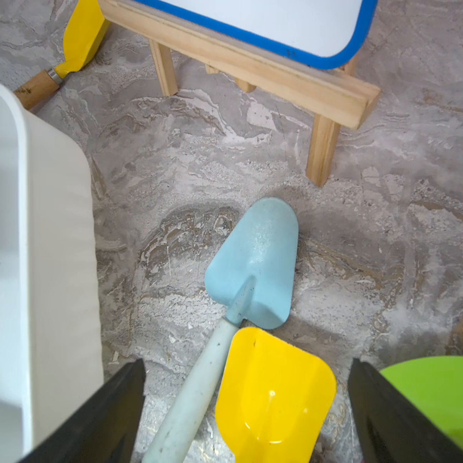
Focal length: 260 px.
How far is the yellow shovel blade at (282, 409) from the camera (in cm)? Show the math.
Actual span ~ 7.1 cm
Edges: (221, 385), (322, 425)
Span in the image = sqrt((322 - 221)**2 + (425 - 385)**2) = 109 px
Depth = focal length * actual span / span in the image = 260 * 7.1 / 109 = 16.9 cm
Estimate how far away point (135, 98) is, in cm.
29.4
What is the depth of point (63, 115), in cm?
32.4
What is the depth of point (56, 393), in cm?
13.7
